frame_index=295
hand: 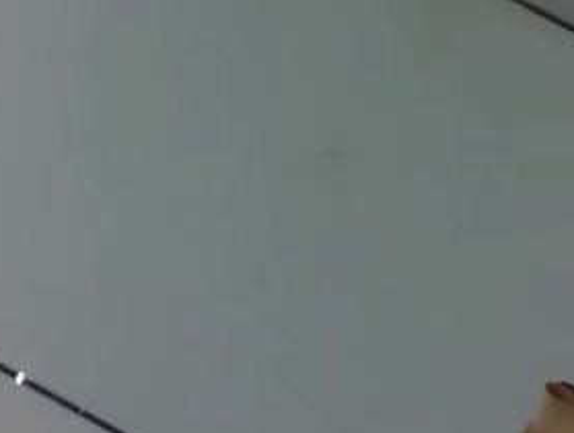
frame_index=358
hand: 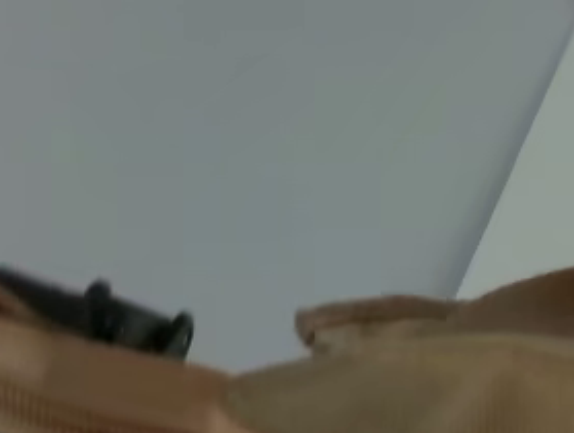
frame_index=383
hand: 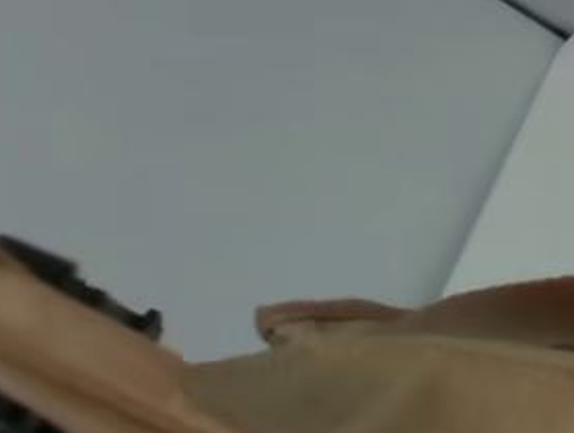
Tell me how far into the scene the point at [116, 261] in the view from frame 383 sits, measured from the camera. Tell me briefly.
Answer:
Estimated at 81 centimetres.
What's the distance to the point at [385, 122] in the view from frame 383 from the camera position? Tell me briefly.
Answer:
85 centimetres, roughly.
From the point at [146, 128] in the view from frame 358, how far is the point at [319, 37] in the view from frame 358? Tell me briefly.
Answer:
Somewhere around 13 centimetres.
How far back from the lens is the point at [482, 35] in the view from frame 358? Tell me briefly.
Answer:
84 centimetres.
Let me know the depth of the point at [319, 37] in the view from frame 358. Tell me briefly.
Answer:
The camera is 81 centimetres from the point at [319, 37] in the view from frame 358.
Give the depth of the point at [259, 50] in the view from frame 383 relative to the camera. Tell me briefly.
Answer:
About 82 centimetres.
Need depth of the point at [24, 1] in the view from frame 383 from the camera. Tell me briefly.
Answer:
78 centimetres or so.
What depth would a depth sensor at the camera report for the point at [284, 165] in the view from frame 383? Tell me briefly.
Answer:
The point at [284, 165] in the view from frame 383 sits about 83 centimetres away.
